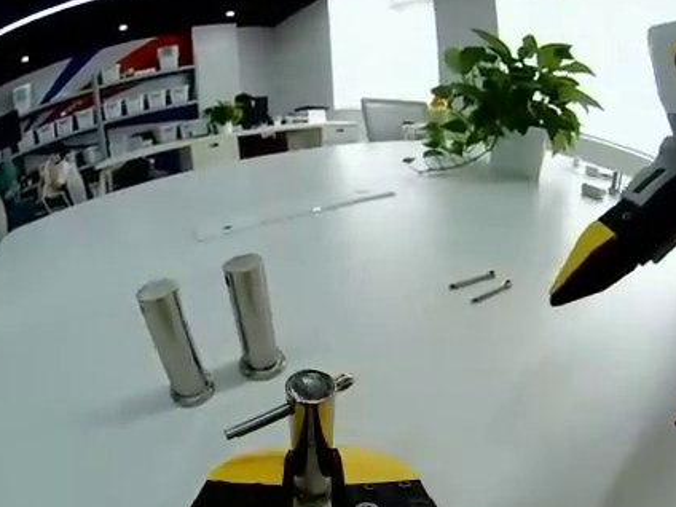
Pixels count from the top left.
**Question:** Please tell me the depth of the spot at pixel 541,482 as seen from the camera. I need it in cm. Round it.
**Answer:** about 10 cm

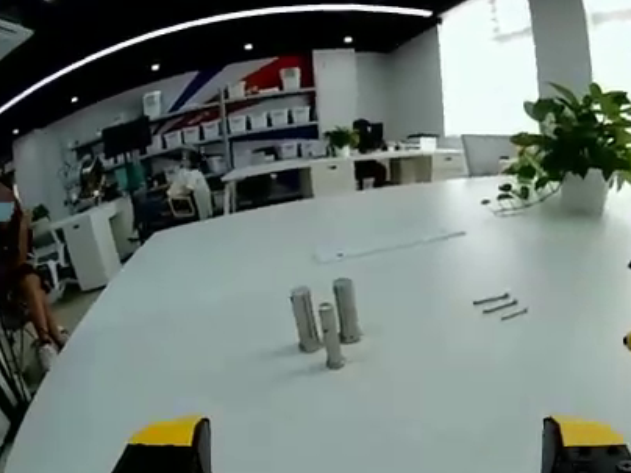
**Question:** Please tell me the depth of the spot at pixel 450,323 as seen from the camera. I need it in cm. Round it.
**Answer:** about 32 cm

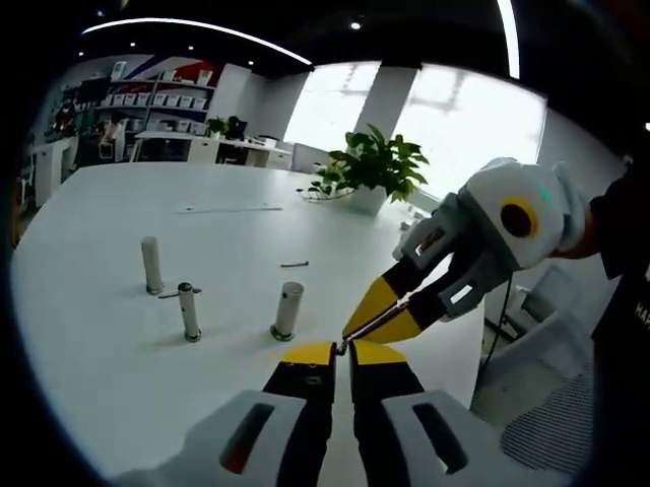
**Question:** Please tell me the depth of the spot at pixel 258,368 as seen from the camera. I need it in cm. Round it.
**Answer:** about 16 cm

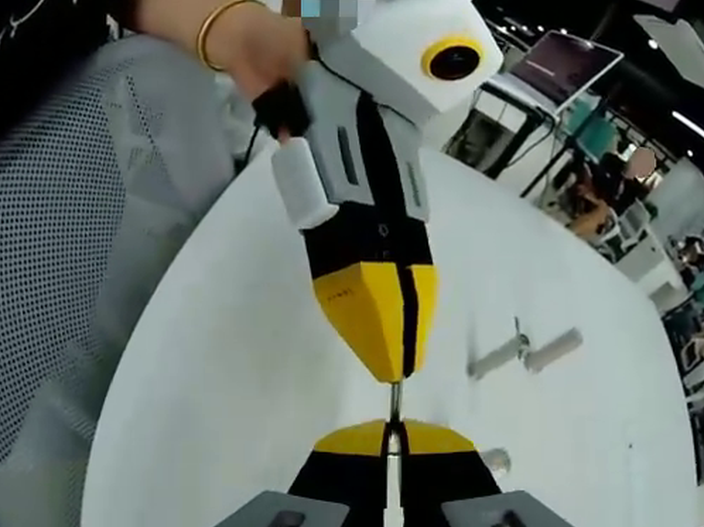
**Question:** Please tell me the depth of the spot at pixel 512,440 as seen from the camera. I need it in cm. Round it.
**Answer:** about 20 cm

